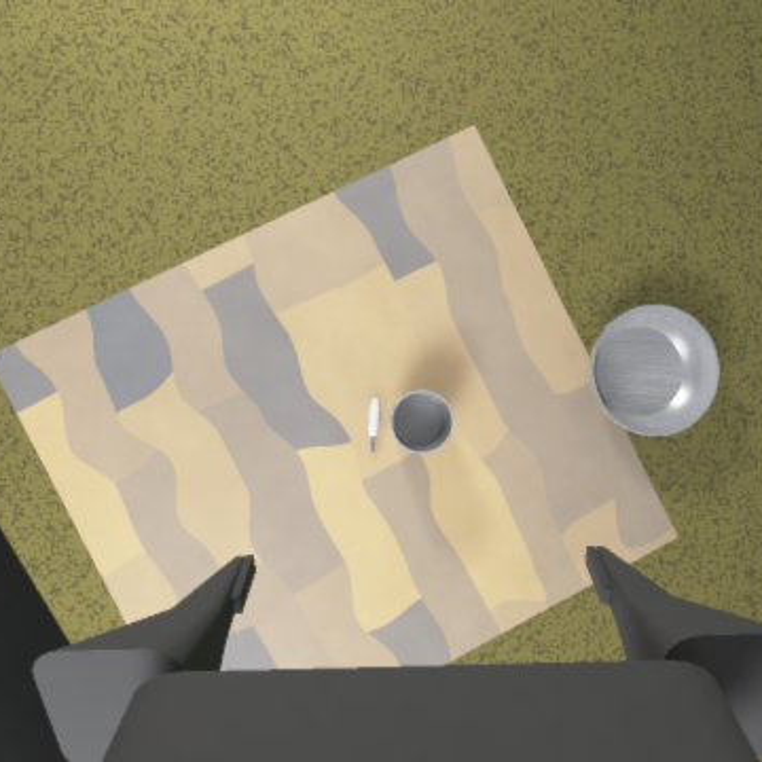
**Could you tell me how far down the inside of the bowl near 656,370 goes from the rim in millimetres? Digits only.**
28

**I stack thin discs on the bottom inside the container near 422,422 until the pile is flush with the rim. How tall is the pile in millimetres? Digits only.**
46

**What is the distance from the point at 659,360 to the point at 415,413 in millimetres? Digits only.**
207

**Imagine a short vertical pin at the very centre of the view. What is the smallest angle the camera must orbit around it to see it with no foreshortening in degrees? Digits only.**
88

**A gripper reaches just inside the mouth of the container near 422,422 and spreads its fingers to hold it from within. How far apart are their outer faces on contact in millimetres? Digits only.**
44

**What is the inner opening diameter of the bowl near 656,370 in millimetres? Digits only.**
100

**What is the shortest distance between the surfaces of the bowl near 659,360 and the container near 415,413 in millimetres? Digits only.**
114

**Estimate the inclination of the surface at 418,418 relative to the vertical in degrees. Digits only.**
90

